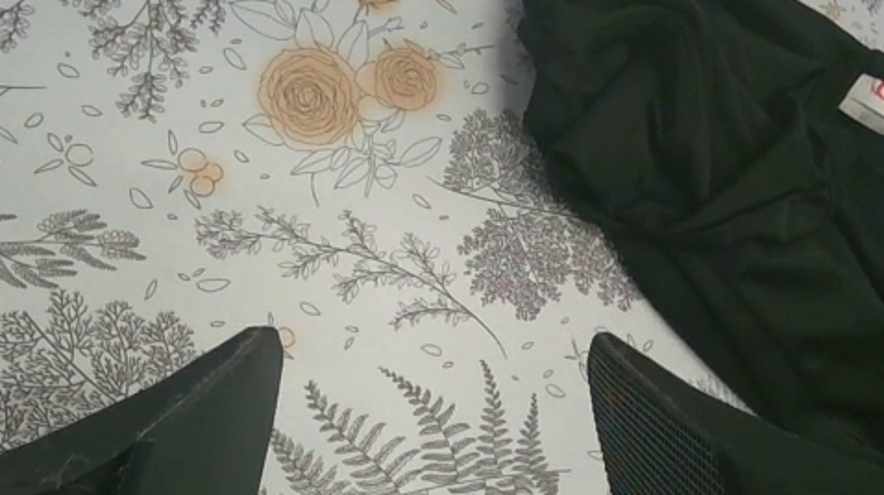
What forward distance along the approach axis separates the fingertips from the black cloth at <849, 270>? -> 5.6 inches
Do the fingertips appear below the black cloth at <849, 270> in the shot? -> yes
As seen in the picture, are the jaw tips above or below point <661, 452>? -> above
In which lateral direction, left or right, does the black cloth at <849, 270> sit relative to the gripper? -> right
